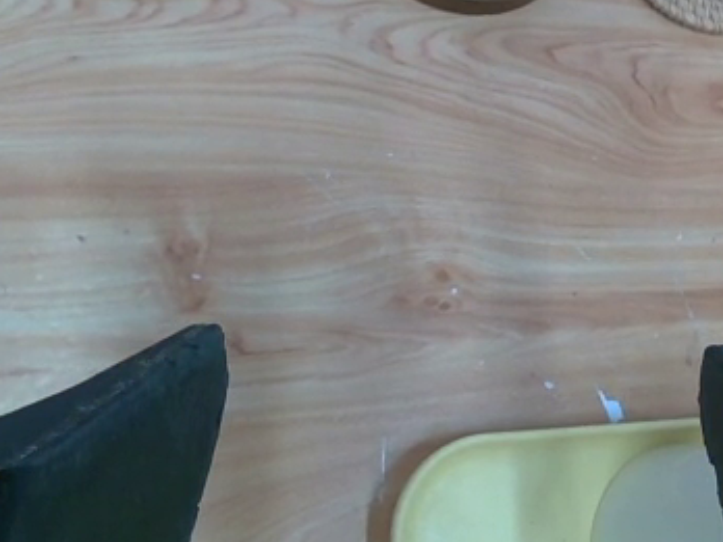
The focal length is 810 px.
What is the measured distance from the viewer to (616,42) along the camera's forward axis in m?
0.341

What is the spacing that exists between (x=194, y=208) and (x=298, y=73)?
0.064 metres

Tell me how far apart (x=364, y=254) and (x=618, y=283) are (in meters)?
0.105

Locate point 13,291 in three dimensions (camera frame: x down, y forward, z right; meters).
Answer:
(0.006, 0.269, -0.108)

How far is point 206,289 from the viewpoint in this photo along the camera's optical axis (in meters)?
0.283

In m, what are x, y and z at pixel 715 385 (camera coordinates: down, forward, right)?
(0.020, 0.133, 0.061)

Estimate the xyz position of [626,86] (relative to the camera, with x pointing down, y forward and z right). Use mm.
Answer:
(-80, 338, 114)

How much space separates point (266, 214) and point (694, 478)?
0.570 feet

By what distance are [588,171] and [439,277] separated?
0.081m

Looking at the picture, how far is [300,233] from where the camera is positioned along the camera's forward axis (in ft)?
0.963

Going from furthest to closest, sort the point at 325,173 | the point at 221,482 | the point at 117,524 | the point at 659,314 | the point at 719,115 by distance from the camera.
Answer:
the point at 719,115 > the point at 659,314 > the point at 325,173 > the point at 221,482 > the point at 117,524

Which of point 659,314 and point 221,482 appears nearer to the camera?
point 221,482

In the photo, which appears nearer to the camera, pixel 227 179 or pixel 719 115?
pixel 227 179

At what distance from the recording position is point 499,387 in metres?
0.299

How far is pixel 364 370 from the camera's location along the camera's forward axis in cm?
28.9

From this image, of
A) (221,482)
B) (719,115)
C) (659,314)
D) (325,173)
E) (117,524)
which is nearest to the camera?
(117,524)

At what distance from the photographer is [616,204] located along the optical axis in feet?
1.069

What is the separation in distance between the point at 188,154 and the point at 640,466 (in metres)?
0.199

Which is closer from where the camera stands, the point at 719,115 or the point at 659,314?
the point at 659,314

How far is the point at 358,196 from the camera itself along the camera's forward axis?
0.301 metres

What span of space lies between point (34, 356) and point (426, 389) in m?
0.129

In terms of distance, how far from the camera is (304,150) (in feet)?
0.984

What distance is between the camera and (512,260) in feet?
1.018
